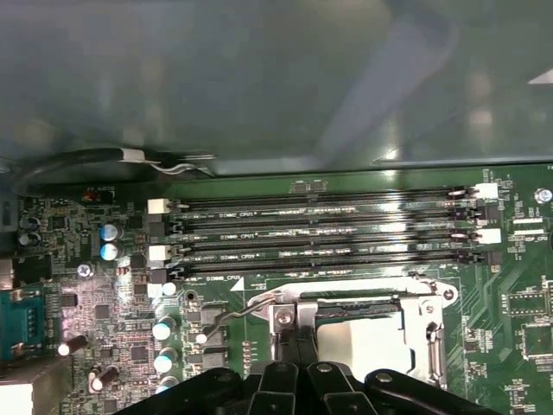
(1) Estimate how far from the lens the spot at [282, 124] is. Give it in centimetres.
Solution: 9.8 centimetres
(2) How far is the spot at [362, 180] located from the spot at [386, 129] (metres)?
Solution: 0.066 metres
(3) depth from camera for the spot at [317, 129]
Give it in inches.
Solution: 4.1 inches
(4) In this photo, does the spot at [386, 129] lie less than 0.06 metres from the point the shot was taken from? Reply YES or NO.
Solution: NO
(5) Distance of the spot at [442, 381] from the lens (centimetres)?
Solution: 16.1 centimetres
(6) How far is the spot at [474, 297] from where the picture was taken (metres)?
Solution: 0.169 metres
